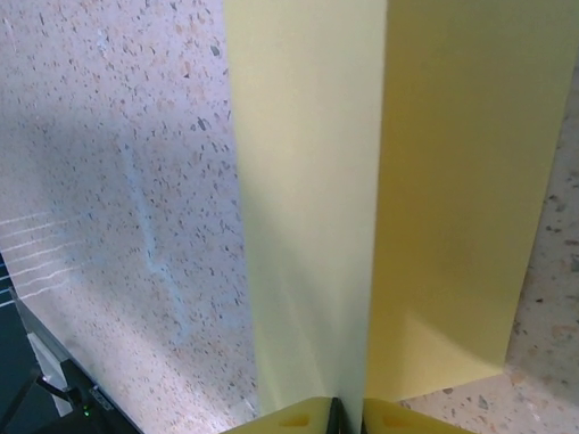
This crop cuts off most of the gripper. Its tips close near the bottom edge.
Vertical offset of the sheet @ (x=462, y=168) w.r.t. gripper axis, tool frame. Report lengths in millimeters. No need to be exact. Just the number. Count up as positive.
+52

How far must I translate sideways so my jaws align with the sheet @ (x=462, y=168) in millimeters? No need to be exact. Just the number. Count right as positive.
+19

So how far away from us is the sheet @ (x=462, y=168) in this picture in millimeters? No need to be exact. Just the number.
75

